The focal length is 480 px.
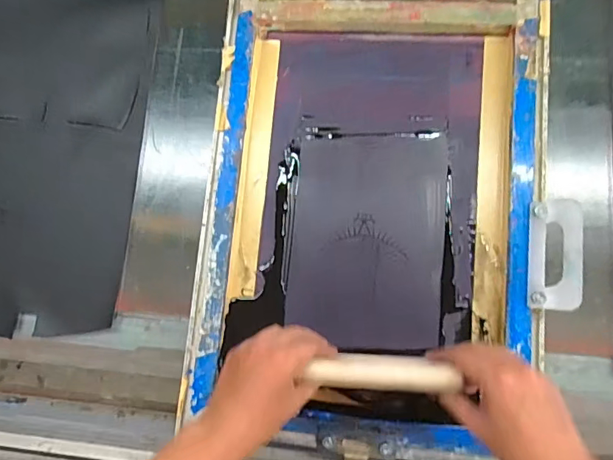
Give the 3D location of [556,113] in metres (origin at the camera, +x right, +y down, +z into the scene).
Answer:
(0.300, -0.140, 0.580)

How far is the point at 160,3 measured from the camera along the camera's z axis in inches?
25.14

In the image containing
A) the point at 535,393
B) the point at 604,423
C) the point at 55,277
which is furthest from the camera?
the point at 55,277

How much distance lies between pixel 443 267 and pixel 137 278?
376 millimetres

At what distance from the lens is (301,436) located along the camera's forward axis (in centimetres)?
53.7

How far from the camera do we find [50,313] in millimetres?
597

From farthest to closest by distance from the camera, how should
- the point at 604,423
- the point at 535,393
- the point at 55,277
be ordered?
the point at 55,277, the point at 604,423, the point at 535,393

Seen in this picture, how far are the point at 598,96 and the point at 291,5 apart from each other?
38.7cm

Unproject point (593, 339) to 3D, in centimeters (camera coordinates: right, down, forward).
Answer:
(32.5, 12.4, 55.5)

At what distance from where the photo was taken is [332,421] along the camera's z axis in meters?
0.53

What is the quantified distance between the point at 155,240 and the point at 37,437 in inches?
10.38

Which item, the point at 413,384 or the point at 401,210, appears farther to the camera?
the point at 401,210

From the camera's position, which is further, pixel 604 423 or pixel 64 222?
pixel 64 222

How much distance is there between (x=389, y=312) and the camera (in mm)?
567

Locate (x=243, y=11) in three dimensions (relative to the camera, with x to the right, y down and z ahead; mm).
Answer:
(-80, -277, 598)

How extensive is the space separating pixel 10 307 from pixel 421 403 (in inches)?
20.42

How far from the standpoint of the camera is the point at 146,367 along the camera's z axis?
0.58 metres

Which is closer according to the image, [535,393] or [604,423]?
[535,393]

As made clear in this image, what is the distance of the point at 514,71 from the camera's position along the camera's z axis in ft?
1.87

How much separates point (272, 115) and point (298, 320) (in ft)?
0.85

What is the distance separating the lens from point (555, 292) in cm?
51.6

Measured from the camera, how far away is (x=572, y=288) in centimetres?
50.3

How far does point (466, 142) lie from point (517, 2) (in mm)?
175
